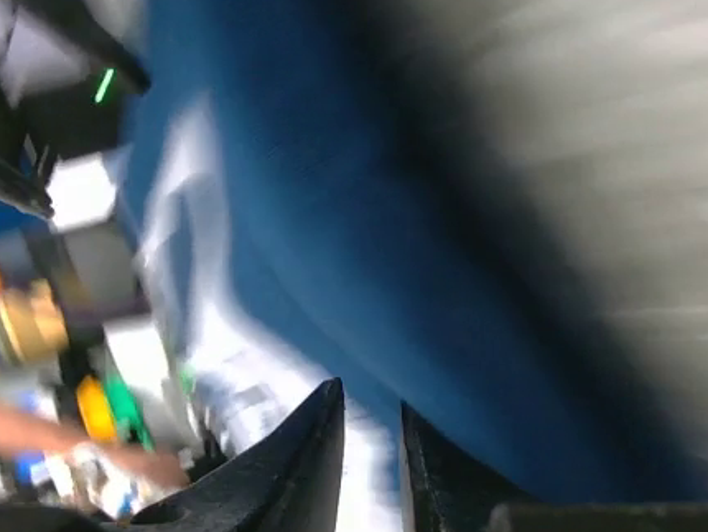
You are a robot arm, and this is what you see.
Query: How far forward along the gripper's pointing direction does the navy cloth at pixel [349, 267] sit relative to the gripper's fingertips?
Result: approximately 1.5 centimeters
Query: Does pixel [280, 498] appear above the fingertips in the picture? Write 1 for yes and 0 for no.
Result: 0
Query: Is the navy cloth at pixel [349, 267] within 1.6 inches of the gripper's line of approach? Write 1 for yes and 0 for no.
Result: 1
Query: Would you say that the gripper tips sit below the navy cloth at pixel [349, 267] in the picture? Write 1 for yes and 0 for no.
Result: 1
